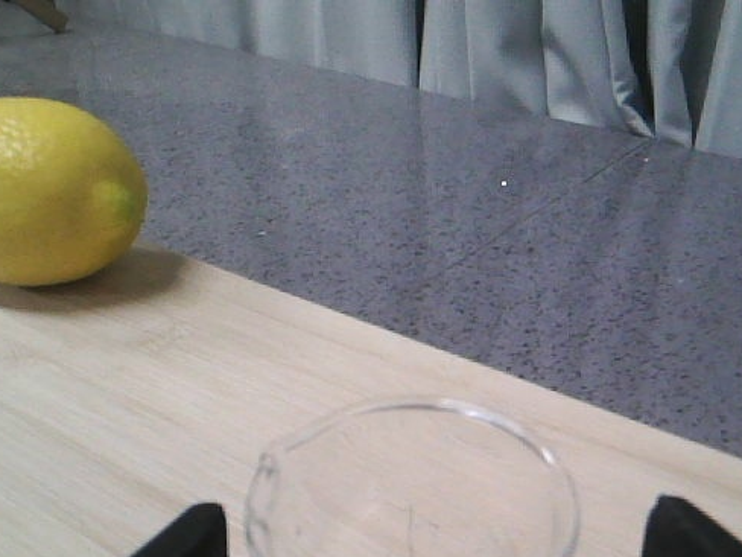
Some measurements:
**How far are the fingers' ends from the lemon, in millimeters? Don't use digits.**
one hundred ninety-six millimetres

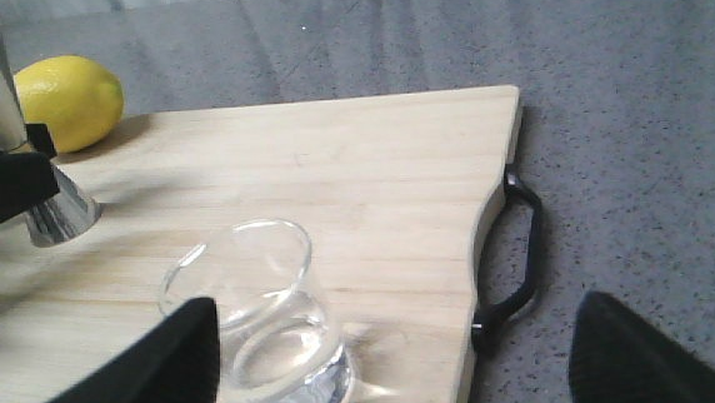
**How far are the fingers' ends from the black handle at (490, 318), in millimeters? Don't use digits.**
one hundred twenty-four millimetres

